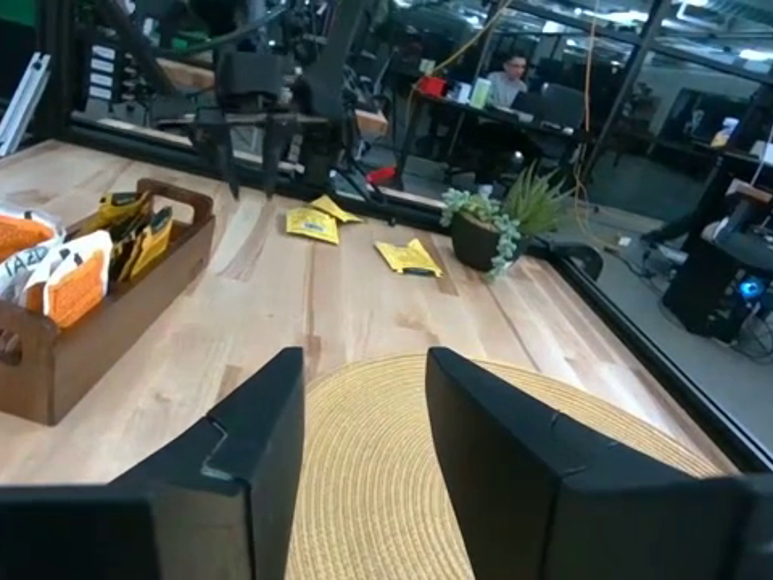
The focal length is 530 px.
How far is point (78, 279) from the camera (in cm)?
28.3
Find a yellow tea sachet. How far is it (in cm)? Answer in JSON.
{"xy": [313, 224], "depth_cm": 63.3}
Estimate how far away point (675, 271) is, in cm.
365.1
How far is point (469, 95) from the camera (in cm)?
378.8
